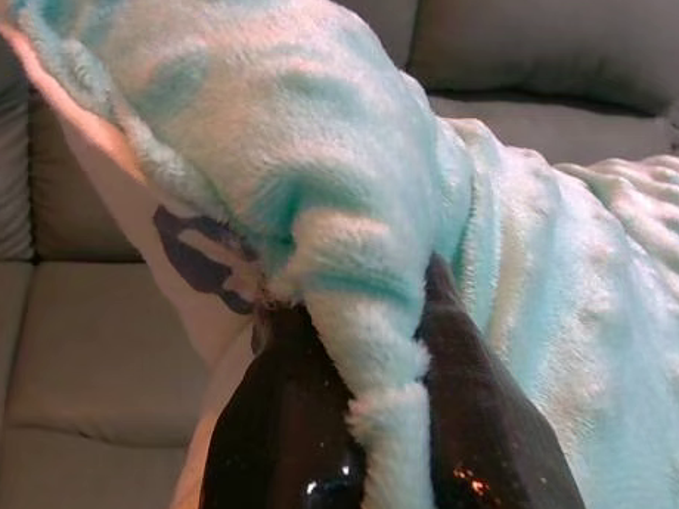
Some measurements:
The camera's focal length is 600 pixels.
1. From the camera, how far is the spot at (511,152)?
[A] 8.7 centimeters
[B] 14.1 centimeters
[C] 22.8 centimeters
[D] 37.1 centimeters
B
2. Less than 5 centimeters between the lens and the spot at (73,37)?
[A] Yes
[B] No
B
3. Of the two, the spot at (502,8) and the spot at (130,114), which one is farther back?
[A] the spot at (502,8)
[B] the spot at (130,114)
A
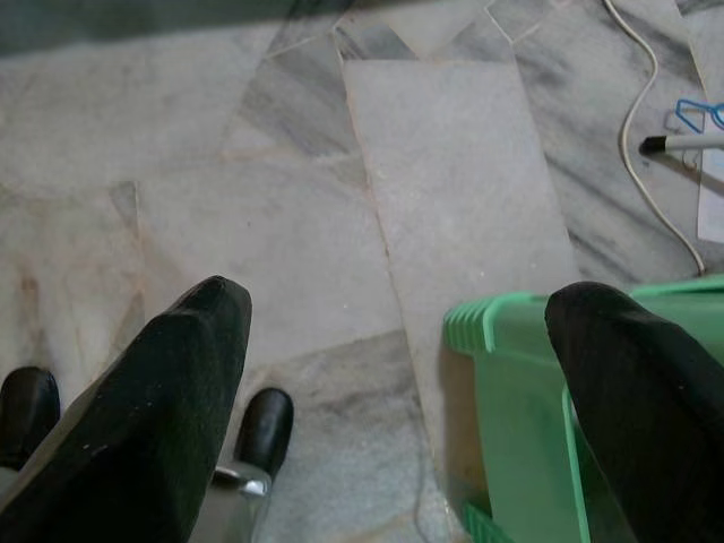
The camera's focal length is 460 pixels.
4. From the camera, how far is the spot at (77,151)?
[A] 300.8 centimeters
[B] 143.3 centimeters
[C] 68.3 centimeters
C
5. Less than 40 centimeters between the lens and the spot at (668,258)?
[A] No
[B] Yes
A
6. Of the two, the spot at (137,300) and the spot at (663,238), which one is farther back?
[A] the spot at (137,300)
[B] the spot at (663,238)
B
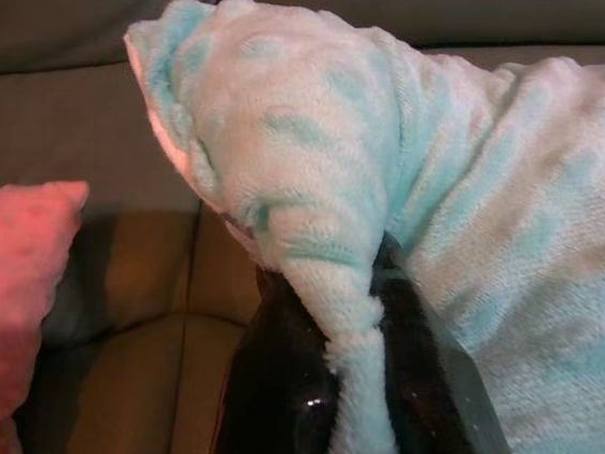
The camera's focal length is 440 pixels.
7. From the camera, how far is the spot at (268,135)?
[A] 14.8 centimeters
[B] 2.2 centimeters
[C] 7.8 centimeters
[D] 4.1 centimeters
C
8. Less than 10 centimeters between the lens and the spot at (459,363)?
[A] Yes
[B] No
A
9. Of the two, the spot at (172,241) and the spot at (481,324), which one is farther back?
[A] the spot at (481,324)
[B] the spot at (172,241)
B
